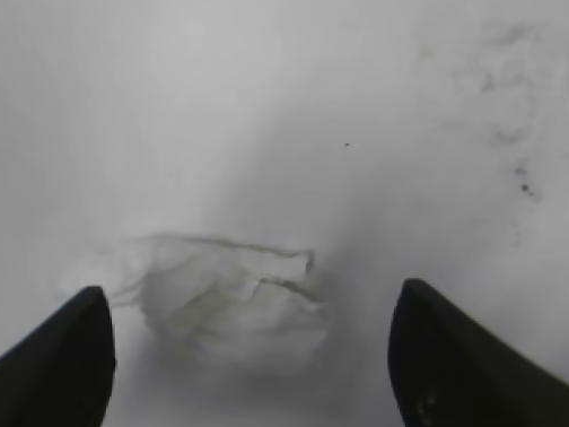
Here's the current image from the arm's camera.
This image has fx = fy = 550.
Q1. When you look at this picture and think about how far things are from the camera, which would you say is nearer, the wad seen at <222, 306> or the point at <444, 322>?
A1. the point at <444, 322>

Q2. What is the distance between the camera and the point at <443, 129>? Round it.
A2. 15 cm

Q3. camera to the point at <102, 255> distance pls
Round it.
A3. 15 cm

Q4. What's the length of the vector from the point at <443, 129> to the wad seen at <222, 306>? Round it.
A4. 8 cm

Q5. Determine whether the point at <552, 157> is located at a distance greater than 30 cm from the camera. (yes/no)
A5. no

